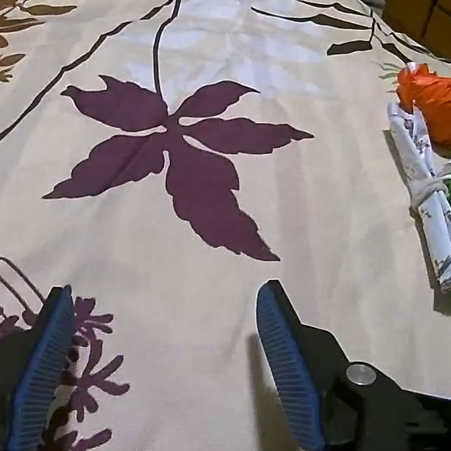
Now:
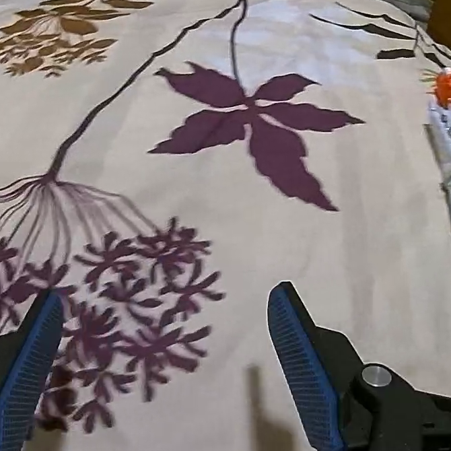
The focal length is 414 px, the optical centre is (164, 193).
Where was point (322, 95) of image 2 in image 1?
[261, 105]
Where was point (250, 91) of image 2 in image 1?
[172, 107]
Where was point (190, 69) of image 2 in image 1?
[104, 84]
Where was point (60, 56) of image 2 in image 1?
out of view
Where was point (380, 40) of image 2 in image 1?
[332, 33]
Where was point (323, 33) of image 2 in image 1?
[265, 29]
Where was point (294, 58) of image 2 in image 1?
[228, 61]
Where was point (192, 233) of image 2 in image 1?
[91, 304]
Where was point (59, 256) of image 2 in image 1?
out of view
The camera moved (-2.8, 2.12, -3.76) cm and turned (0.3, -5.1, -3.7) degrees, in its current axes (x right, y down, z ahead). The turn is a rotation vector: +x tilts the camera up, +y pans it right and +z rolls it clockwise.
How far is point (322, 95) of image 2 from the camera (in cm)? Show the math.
Match in image 1: (261, 105)
Lens distortion: too large to triangulate
Depth by eye ~ 25.3 cm
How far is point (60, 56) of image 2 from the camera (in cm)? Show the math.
Match in image 1: out of view, so can't triangulate
Depth by eye ~ 29.7 cm
